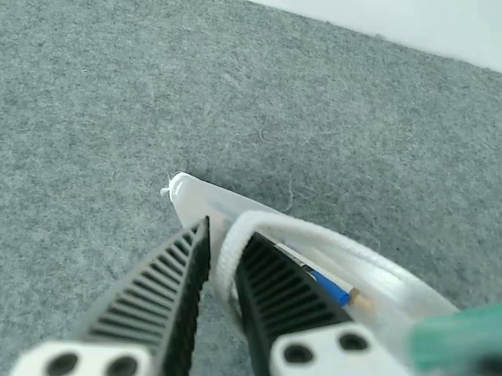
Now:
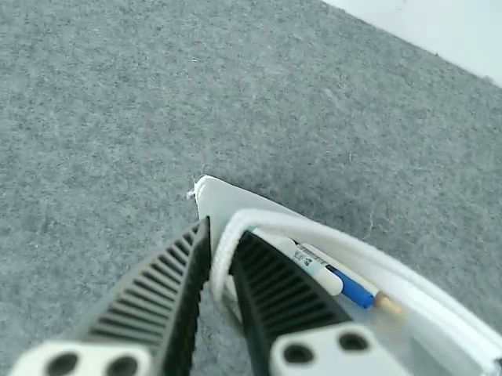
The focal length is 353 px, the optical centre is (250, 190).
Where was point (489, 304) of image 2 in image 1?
[413, 252]
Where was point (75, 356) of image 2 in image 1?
on the gripper
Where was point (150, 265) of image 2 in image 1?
on the gripper
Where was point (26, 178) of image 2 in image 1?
out of view
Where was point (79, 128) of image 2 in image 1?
out of view
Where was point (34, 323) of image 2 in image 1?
out of view
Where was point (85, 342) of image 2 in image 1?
on the gripper
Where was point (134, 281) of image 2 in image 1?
on the gripper
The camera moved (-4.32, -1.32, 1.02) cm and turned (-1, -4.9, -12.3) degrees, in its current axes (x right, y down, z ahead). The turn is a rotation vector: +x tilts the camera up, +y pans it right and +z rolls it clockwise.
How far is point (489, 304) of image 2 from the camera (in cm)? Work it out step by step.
Same point in image 1: (413, 252)
Lens distortion: small
With the camera's turn undone = (413, 252) rotated by (1, 4.9, 12.3) degrees = (433, 286)
Shift in x = 433 - 489 = -56 px
Pixels from centre = 433 - 250 = 183 px
Depth = (focal length * move right - pixels from centre * move ahead) / shift = (353 * (-4.32) - 183 * 1.02) / (-56) = (-1524.96 - 186.66) / (-56) = -1711.62 / (-56) = 30.6 cm
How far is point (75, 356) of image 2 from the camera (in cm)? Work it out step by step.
Same point in image 1: it moves with the camera, so can't triangulate
Estimated depth: about 7.1 cm
